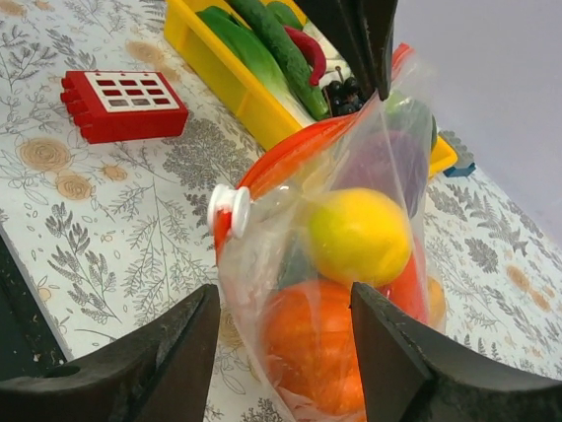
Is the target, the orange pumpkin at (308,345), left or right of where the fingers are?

Confirmed: right.

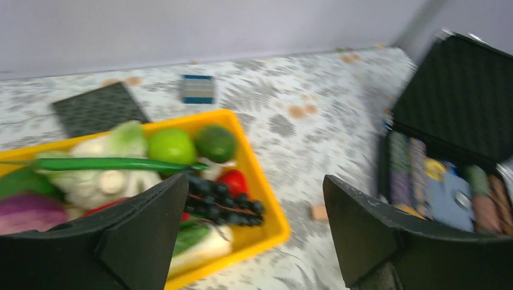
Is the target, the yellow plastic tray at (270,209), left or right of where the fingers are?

Confirmed: right.

